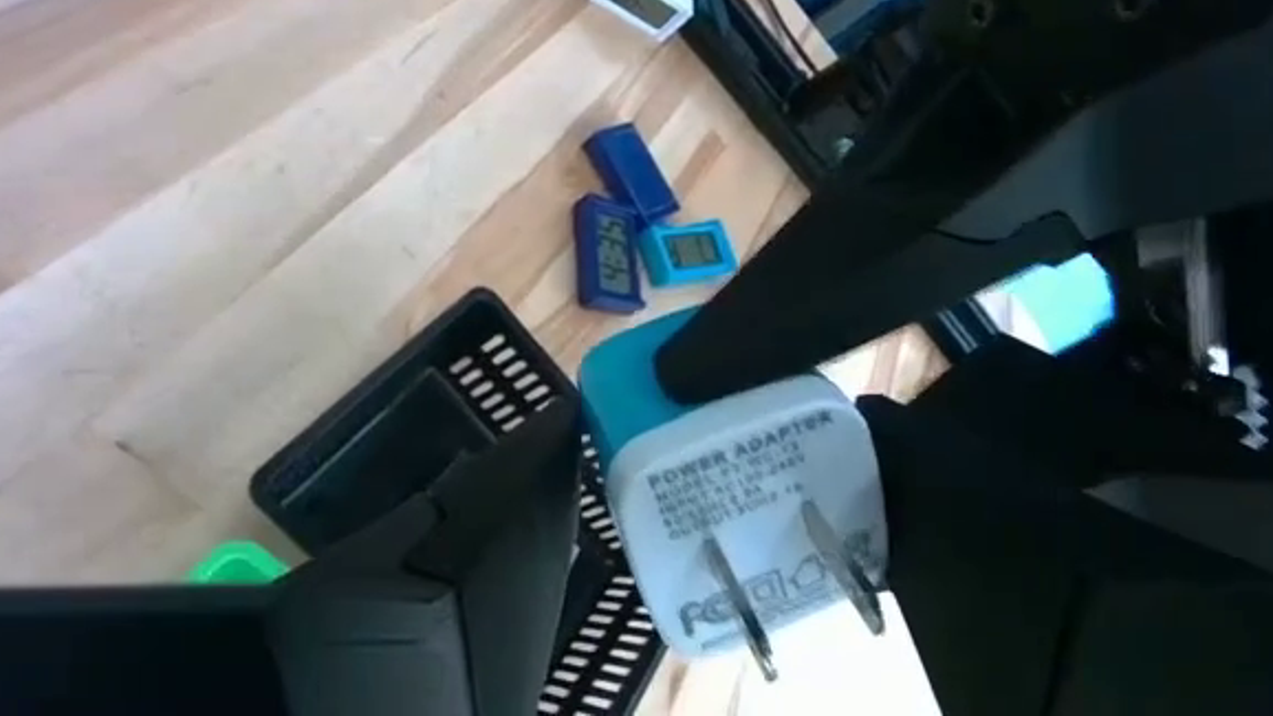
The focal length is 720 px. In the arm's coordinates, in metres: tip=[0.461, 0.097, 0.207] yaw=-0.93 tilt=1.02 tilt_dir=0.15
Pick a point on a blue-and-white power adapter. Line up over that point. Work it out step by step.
Blue-and-white power adapter: pixel (734, 501)
Spot straight below the gripper: (334, 585)
Error right in the picture ≈ -0.014 m, ignoring height (the point only appears right of the landing spot because of the viewpoint)
Error up in the picture ≈ -0.015 m, ignoring height (the point only appears above the landing spot because of the viewpoint)
Picture right, in the arm's axes = (cos(yaw), sin(yaw)) = (cos(-0.93), sin(-0.93)) = (0.598, -0.802)
Picture up, in the arm's axes = (-sin(yaw), cos(yaw)) = (0.802, 0.598)
Move = error right × picture right + error up × picture up = -0.014 × (0.598, -0.802) + (-0.015) × (0.802, 0.598) = (-0.020, 0.002) m
Target = tip + move = (0.461, 0.097) + (-0.020, 0.002) = (0.441, 0.099) m
Length of the move = √((-0.020)² + 0.002²) = 0.02010 m
Lined up before moving (within 0.02 m)? 0.02010 ≥ 0.02, so no
